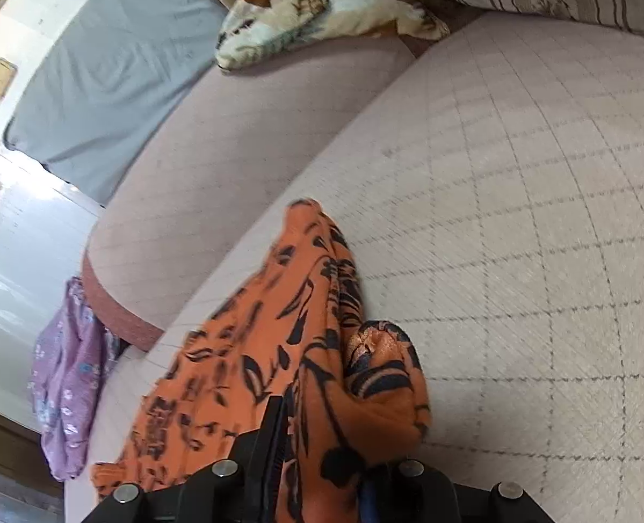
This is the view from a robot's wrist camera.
Prompt: Check whether the distance from the camera to point (x=500, y=183) is below 30 centimetres. (Y/N)
Response: Y.

Prompt: Looking at this photo, what's the depth of the grey sheet at pixel (x=120, y=83) in cm? Answer in a sentence.
Response: The camera is separated from the grey sheet at pixel (x=120, y=83) by 47.8 centimetres.

Prompt: What's the distance from my viewpoint to point (x=156, y=202) in cm? Answer in a sentence.
Response: From the lens, point (x=156, y=202) is about 46.6 centimetres away.

Prompt: Point (x=515, y=249) — depth in cm? Answer in a sentence.
Response: From where the picture was taken, point (x=515, y=249) is about 16.2 centimetres away.

Prompt: What depth would a depth sensor at the camera report for point (x=217, y=314) in cm? Answer in a sentence.
Response: The range from the camera to point (x=217, y=314) is 30.8 centimetres.

Prompt: Who's farther from the camera here, point (x=145, y=508) or point (x=125, y=184)? Answer in a sentence.
Response: From the camera's viewpoint, the farther of point (x=145, y=508) and point (x=125, y=184) is point (x=125, y=184).

Prompt: Distance of point (x=351, y=155) from camera < 20 centimetres? (Y/N)
Response: N.

